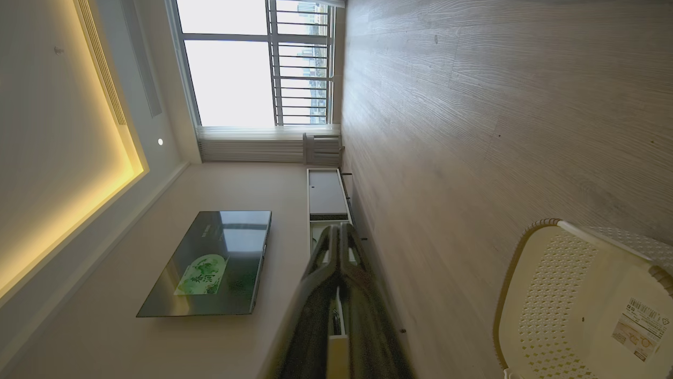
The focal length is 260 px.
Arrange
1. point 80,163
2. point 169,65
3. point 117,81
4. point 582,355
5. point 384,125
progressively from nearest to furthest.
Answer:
point 582,355 < point 384,125 < point 80,163 < point 117,81 < point 169,65

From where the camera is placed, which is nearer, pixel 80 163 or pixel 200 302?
pixel 200 302

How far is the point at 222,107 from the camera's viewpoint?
4.166 meters

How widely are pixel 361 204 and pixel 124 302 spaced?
1.991 metres

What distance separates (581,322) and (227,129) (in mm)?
4403

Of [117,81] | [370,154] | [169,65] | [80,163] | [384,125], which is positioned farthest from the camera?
[169,65]

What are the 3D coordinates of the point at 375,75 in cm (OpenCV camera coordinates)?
(27.9, -81.6, 190.1)

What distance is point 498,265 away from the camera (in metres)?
0.695

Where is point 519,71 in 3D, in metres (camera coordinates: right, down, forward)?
(0.421, -0.271, 0.597)

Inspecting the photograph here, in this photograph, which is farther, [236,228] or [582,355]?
[236,228]

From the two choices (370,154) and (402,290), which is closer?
(402,290)

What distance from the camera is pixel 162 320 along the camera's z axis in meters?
1.750

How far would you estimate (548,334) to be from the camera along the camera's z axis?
1.454ft

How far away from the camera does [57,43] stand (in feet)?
7.630

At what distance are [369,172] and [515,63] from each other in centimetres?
151.6

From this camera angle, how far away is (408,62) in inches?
49.80

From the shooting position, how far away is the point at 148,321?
68.38 inches

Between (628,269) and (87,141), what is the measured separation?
3.666 meters

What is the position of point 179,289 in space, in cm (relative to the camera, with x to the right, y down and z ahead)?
(-110.9, 70.7, 186.3)

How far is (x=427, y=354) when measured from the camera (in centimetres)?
117.5

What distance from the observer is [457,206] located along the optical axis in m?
0.888

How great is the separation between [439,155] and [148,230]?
2.793 m

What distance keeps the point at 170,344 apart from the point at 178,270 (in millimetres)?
558
